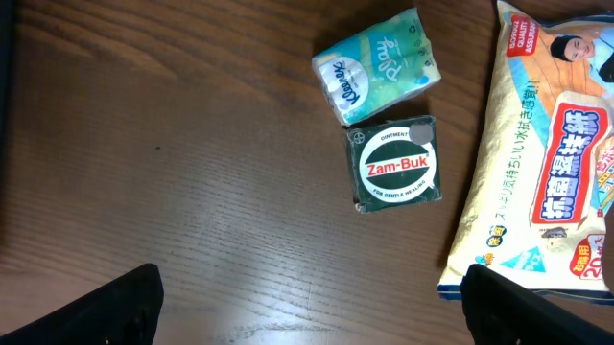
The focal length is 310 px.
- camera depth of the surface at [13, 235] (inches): 9.8
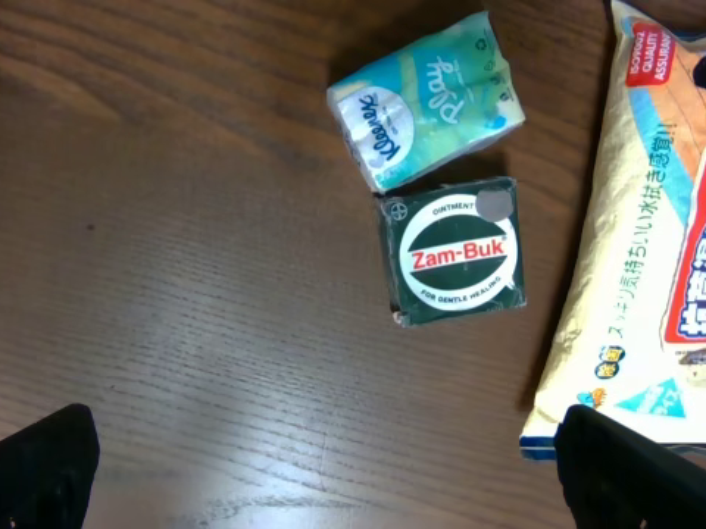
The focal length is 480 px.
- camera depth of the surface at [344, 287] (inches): 9.9
